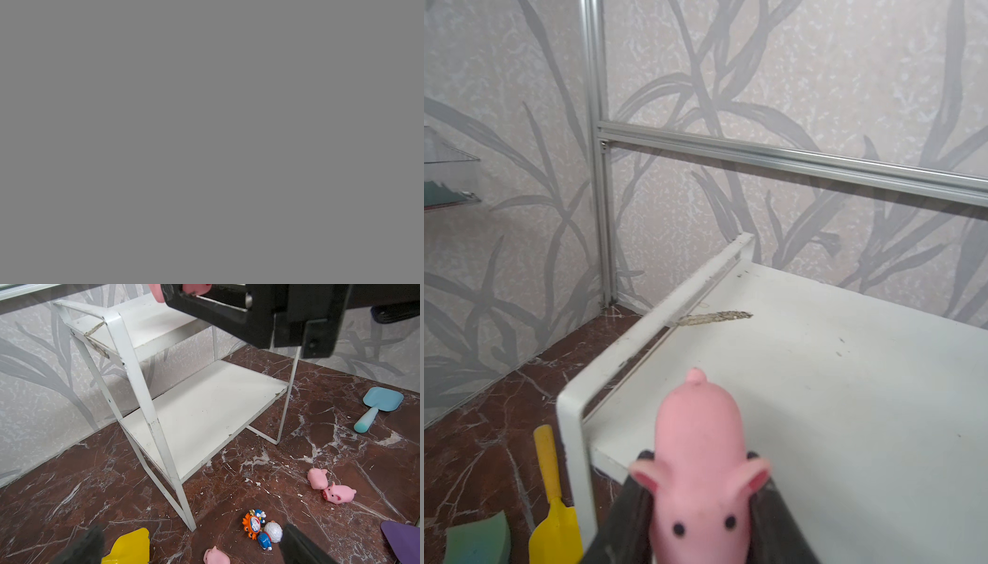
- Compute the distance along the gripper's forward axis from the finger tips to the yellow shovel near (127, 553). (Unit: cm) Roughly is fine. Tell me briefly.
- Approximately 15 cm.
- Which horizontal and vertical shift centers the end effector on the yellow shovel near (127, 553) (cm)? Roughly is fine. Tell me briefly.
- Shift 12 cm left and 27 cm down.
